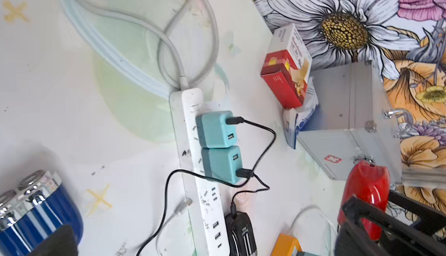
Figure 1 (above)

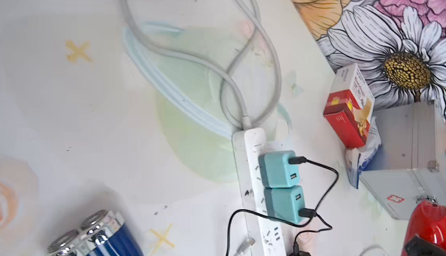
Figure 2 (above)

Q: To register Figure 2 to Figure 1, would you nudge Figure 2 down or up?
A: up
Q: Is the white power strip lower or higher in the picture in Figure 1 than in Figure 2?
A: higher
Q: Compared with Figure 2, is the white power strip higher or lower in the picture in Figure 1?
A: higher
